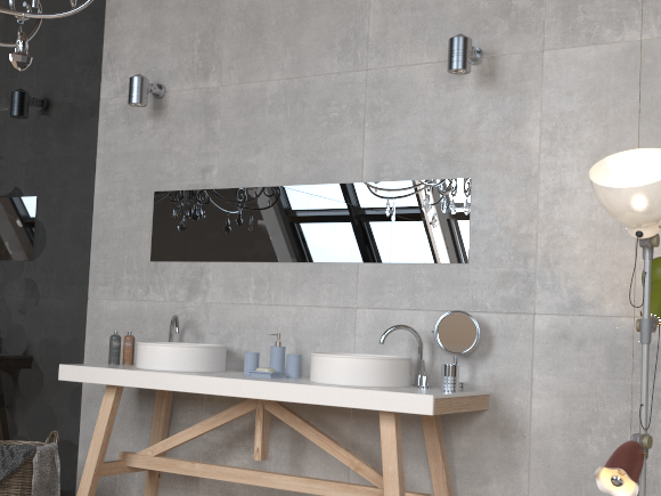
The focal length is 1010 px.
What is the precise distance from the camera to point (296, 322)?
4.89 metres

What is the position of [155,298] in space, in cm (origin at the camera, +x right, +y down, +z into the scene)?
(-93, 27, 537)

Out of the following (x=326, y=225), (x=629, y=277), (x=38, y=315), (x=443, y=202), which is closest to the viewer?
(x=629, y=277)

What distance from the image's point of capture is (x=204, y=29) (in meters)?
5.36

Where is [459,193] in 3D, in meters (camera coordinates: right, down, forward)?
(0.57, -0.24, 4.49)

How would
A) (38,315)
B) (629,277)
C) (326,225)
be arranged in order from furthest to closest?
(38,315) > (326,225) > (629,277)

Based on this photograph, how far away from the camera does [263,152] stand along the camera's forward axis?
5083 mm

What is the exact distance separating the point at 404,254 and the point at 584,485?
4.16ft

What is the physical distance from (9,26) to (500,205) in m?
2.68

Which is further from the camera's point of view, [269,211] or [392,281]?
[269,211]

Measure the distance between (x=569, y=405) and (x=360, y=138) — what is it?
157cm

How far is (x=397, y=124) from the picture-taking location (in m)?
4.70

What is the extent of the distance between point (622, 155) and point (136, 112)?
320 cm

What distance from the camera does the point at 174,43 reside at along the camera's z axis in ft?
17.9

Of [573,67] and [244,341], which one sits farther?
[244,341]

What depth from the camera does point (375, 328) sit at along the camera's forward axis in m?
4.66

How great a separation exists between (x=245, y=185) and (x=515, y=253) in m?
1.49

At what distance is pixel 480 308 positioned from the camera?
173 inches

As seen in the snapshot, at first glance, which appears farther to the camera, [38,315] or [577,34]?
[38,315]

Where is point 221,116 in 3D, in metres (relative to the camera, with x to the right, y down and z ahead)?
(-0.56, -0.68, 5.24)

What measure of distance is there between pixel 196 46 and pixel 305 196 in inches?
43.8

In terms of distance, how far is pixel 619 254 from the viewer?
4107 mm

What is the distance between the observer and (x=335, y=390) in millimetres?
4080
